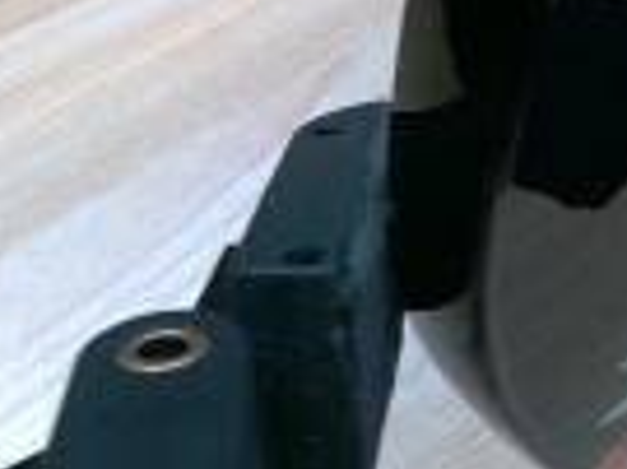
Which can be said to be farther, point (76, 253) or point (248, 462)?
point (76, 253)

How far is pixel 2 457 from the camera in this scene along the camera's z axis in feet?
0.65

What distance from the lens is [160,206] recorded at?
0.23 metres

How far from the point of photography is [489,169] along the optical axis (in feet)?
0.27

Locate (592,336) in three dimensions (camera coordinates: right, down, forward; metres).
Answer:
(0.031, 0.011, 0.109)

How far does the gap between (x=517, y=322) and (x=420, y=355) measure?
0.11 metres

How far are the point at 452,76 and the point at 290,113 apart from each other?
0.16 metres

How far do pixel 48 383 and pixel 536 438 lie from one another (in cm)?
11.1

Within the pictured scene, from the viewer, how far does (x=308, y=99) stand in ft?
0.80

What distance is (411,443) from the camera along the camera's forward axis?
19.6 cm

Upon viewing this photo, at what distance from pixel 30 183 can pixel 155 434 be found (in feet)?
0.57

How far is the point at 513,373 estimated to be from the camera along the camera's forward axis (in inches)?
3.99

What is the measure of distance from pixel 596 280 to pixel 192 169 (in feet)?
0.47

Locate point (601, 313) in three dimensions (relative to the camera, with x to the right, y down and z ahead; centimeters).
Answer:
(3.1, 0.9, 10.6)

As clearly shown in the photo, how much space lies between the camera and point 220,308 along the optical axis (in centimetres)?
8.4

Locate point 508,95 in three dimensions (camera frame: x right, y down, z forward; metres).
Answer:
(0.016, -0.011, 0.079)

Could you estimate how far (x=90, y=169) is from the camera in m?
0.23

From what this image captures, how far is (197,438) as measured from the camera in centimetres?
6.7
